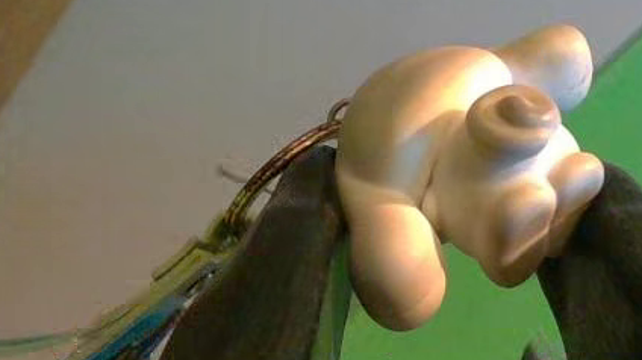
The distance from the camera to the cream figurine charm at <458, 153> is 8.4 cm.
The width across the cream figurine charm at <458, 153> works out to 3.5 cm.
